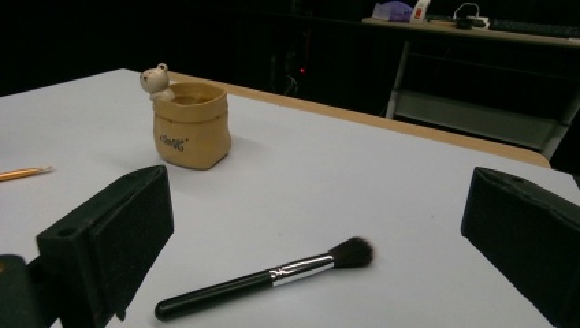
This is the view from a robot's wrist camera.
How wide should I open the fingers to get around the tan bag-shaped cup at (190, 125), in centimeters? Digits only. 8
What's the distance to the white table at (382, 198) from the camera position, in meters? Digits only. 0.30
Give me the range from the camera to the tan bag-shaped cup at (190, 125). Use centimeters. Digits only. 30
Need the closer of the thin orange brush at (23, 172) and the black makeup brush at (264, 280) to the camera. black makeup brush
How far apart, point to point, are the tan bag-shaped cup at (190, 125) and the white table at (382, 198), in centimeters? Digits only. 20
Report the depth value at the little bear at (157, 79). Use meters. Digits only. 0.29
